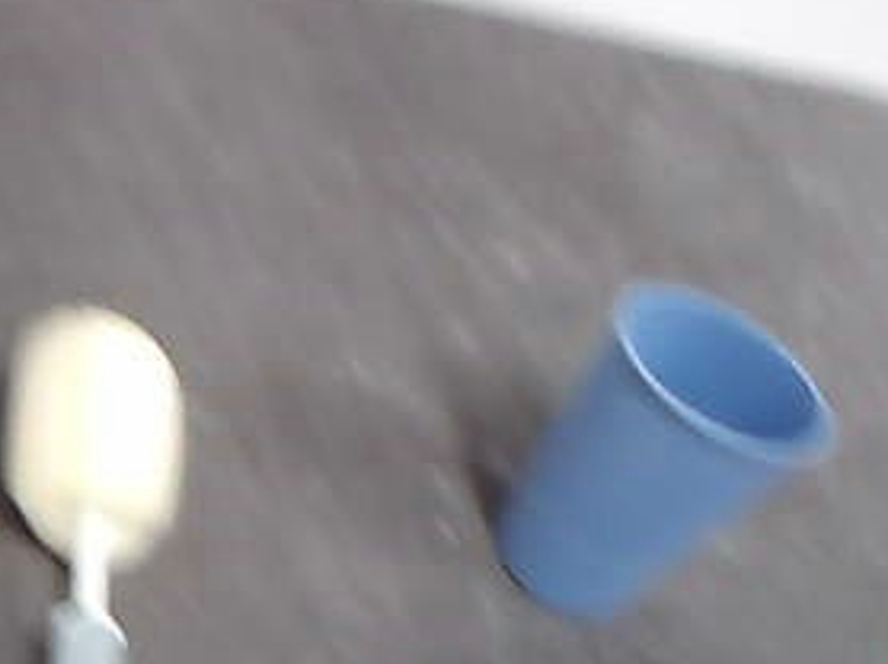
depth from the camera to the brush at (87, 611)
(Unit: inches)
~16.8 in

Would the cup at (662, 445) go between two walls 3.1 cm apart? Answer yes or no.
no

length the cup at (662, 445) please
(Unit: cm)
~12.5 cm

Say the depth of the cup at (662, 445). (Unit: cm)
~47.1 cm

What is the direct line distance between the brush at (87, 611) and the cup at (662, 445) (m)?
~0.193 m

